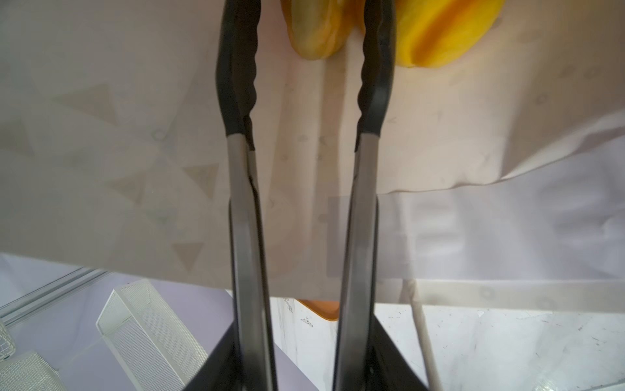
**I'd like to know the distance between the spot at (407,42) and the spot at (436,32). Give it in cm.**
It comes to 1.3 centimeters.

**Could you figure out which of the spot at (271,340) and the spot at (407,42) is farther away?**
The spot at (407,42), it's more distant.

**is the camera less than 26 centimeters away from the spot at (493,68)**
yep

